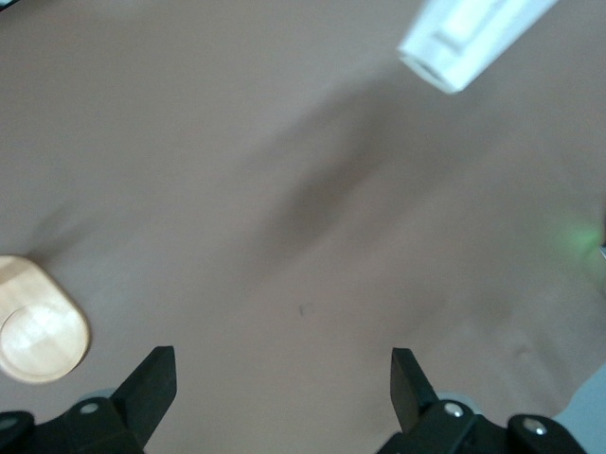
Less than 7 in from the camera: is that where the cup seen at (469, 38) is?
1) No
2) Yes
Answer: 1
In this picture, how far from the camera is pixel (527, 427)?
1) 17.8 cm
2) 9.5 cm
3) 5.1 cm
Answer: 2
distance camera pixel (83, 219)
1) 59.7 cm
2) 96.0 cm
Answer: 1
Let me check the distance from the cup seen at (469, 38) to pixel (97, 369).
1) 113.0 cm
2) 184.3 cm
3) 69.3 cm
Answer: 3
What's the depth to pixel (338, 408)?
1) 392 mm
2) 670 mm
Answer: 2
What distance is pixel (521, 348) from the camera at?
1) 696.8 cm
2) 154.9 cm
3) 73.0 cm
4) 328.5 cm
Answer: 3
